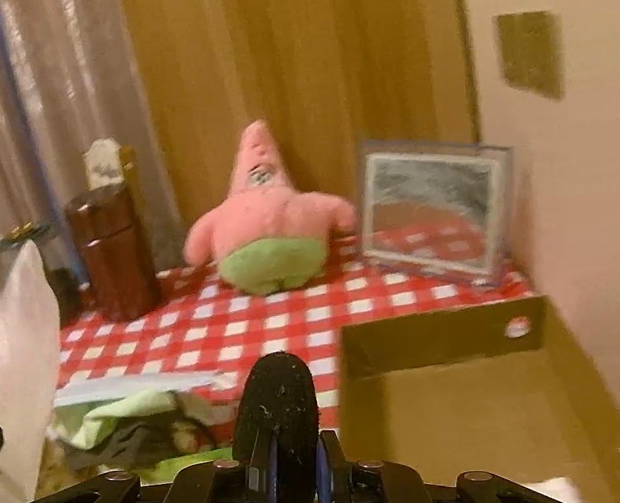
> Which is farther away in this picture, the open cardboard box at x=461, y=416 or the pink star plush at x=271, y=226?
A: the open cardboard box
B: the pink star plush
B
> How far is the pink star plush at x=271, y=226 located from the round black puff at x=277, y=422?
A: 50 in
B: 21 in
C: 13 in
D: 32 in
B
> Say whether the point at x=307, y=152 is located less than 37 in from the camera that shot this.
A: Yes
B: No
A
